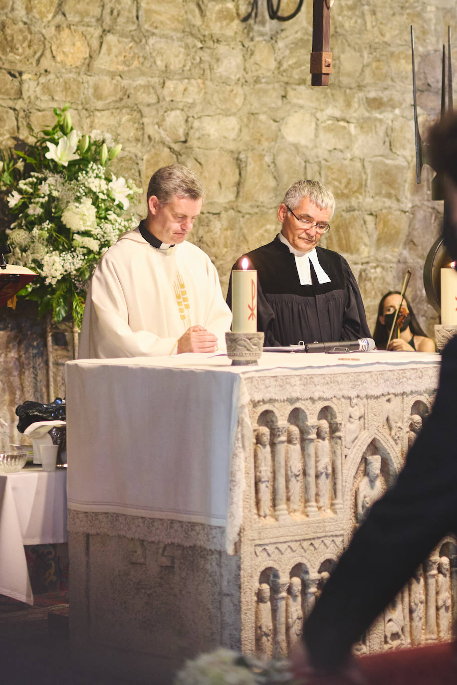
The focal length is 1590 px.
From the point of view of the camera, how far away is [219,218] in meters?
11.4

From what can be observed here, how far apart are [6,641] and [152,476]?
1.73 metres

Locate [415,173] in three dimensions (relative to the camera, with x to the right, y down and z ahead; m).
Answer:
(1.48, -1.34, 12.62)

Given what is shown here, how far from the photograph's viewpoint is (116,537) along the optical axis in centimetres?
503

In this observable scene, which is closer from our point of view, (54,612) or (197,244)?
(54,612)

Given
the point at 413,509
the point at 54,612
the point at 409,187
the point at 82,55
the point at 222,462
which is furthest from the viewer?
the point at 409,187

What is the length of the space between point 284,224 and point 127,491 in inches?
143

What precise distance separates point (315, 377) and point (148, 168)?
6.34 meters

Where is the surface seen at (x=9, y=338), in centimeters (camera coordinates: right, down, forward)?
(-137, -3, 995)

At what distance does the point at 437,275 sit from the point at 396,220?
1357mm

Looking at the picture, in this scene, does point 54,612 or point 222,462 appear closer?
point 222,462

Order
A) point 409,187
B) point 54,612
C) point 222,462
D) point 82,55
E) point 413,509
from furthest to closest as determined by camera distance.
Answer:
1. point 409,187
2. point 82,55
3. point 54,612
4. point 222,462
5. point 413,509

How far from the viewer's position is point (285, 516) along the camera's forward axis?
457 centimetres

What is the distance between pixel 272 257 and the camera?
8392 mm

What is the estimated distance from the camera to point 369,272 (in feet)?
41.0

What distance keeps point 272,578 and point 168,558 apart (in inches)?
14.2

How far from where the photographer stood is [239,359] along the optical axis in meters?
4.63

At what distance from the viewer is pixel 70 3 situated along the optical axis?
34.0 feet

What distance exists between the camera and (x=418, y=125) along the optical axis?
1233 centimetres

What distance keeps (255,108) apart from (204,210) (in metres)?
0.88

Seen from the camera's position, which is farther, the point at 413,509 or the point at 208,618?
the point at 208,618

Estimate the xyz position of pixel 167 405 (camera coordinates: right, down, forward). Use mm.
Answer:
(-181, 187, 4718)

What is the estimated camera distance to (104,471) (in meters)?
5.08
